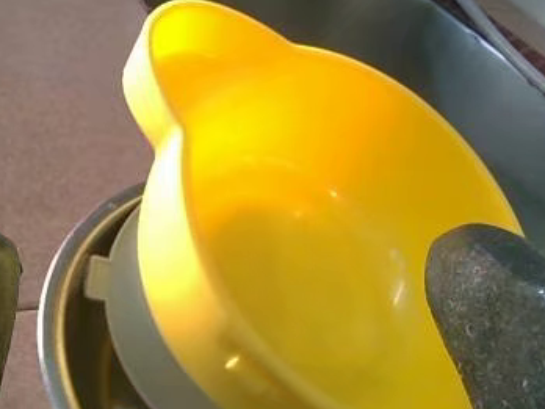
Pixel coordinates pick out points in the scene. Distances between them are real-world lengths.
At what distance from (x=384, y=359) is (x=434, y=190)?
0.171ft

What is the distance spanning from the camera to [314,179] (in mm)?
200

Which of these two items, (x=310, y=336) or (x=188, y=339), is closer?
(x=188, y=339)

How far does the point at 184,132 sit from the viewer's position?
0.452ft

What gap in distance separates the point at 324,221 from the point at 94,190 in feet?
0.301

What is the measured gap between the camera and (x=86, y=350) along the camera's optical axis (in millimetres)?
163

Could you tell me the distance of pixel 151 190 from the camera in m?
0.142

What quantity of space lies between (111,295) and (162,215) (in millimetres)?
49

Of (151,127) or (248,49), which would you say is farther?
(248,49)

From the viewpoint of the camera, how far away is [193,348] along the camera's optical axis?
0.135m

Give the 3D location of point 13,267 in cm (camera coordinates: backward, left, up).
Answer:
(-9.4, 4.0, -1.0)

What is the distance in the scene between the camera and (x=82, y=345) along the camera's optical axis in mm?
162

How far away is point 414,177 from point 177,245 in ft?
0.298

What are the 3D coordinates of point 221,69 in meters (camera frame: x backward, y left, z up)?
(-0.176, 0.014, 0.038)

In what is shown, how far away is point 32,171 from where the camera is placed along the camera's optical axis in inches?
9.10

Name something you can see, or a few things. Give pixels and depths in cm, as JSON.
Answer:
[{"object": "steel bowl", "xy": [79, 315], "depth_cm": 16.6}, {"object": "white bowl", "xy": [154, 372], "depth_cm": 15.8}, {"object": "yellow bowl", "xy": [328, 240], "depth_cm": 19.7}]

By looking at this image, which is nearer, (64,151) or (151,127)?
(151,127)

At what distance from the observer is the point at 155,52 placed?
156 millimetres
